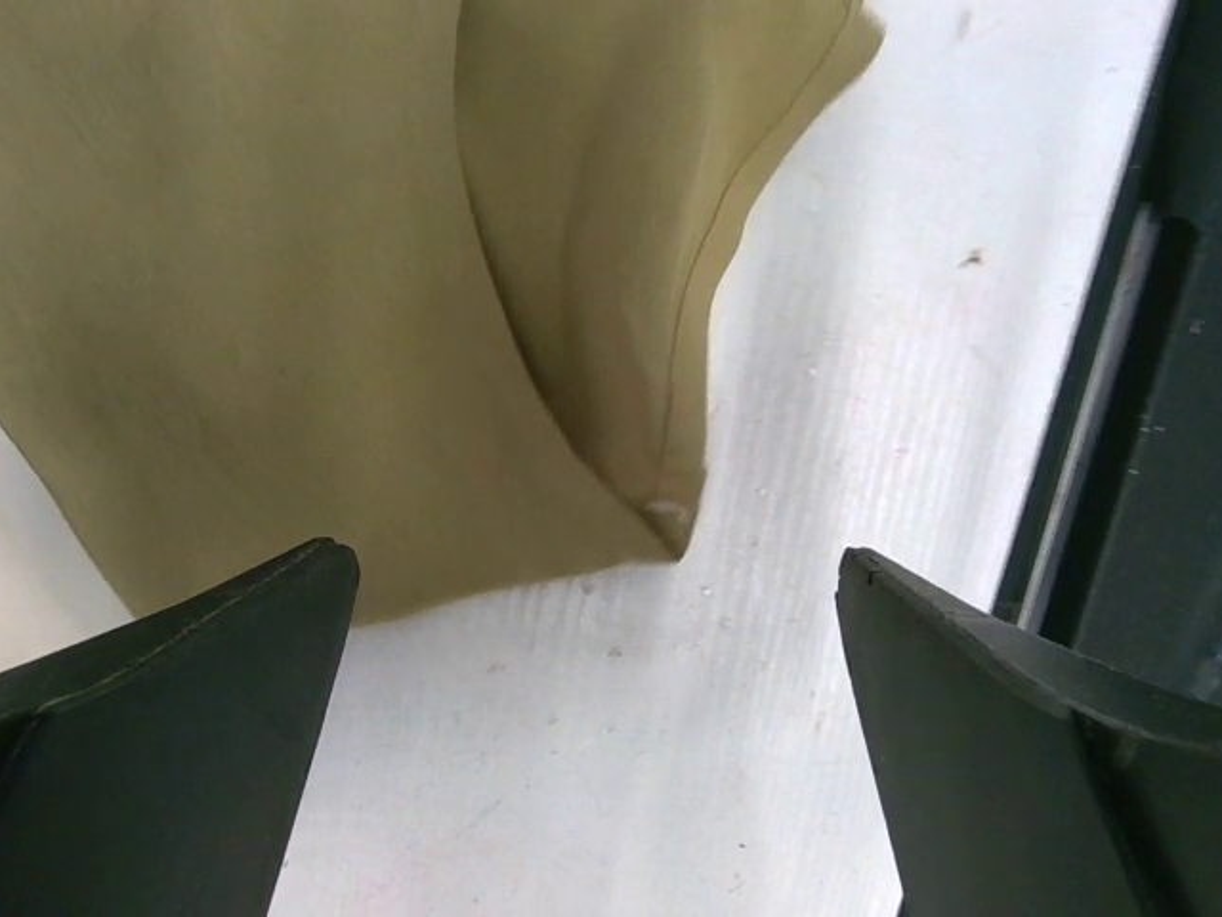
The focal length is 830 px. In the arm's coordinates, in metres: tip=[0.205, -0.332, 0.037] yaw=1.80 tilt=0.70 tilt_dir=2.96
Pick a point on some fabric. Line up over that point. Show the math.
Fabric: at (306, 316)
Going straight down, the gripper lands at: (557, 521)
Offset right in the image ≈ -0.047 m
Offset up in the image ≈ 0.043 m
Image right, in the arm's axes = (cos(yaw), sin(yaw)) = (cos(1.80), sin(1.80)) = (-0.227, 0.974)
Image up, in the arm's axes = (-sin(yaw), cos(yaw)) = (-0.974, -0.227)
Move = offset right · image right + offset up · image up = -0.047 · (-0.227, 0.974) + 0.043 · (-0.974, -0.227) = (-0.031, -0.056) m
New position = tip + move = (0.205, -0.332) + (-0.031, -0.056) = (0.174, -0.388) m
Length of the move = √((-0.031)² + (-0.056)²) = 0.064 m
Lined up before moving (within 0.02 m)? 0.064 ≥ 0.02, so no
